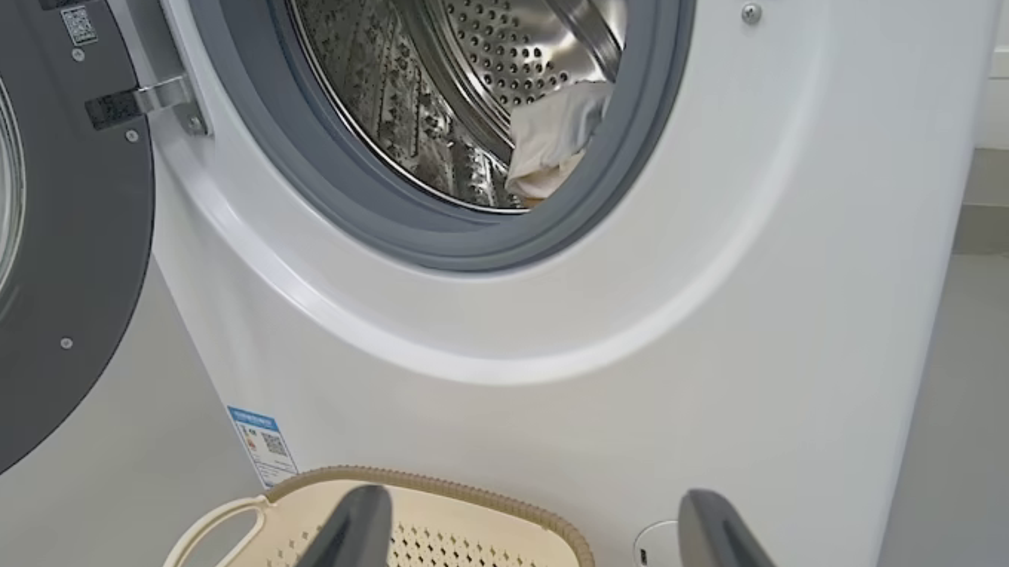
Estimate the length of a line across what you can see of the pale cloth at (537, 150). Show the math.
Actual size ≈ 8.7 cm
Opposite edges: (515, 191), (574, 82)
Size in the image = √((574 − 515)² + (191 − 82)²) = 124 px
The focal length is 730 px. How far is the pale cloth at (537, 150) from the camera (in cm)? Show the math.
Depth = focal length × actual size / size in the image = 730 × 8.7 / 124 = 51.2 cm
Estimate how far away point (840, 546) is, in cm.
41.6
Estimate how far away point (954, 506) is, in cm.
58.6
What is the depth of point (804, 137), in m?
0.312
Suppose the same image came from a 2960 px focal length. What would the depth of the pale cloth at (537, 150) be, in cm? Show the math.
Depth = focal length × actual size / size in the image = 2960 × 8.7 / 124 = 207.7 cm
